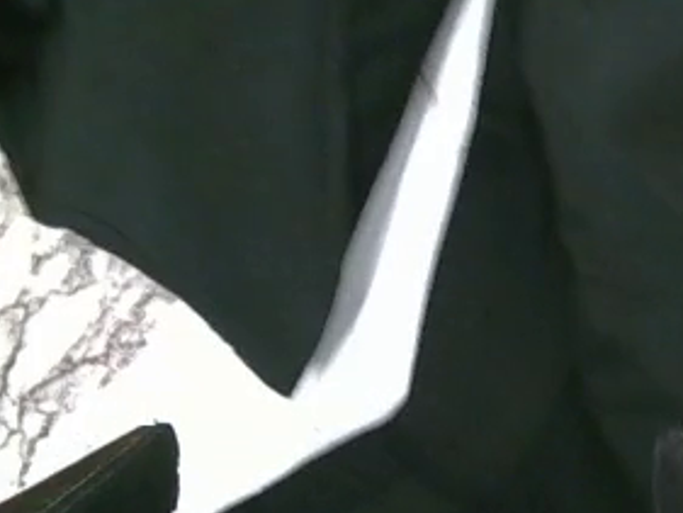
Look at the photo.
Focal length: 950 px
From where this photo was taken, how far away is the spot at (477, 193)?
22.2 centimeters
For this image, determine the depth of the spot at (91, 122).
23.1 centimeters
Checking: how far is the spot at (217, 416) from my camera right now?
25.3 centimeters
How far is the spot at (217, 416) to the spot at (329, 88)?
9.0 centimeters
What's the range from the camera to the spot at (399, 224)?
23.0 centimeters
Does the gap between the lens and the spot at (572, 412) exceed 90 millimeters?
Yes
